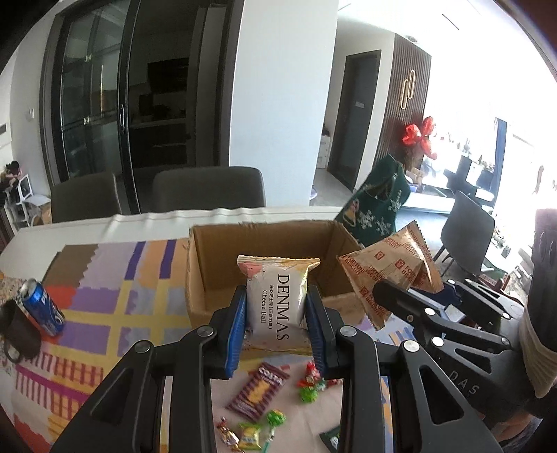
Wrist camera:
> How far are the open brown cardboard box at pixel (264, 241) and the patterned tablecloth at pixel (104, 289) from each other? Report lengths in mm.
357 millimeters
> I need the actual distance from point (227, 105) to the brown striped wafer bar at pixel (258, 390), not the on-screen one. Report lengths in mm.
1300 millimeters
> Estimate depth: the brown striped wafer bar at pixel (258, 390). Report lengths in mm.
238 millimeters
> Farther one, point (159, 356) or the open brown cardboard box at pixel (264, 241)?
The open brown cardboard box at pixel (264, 241)
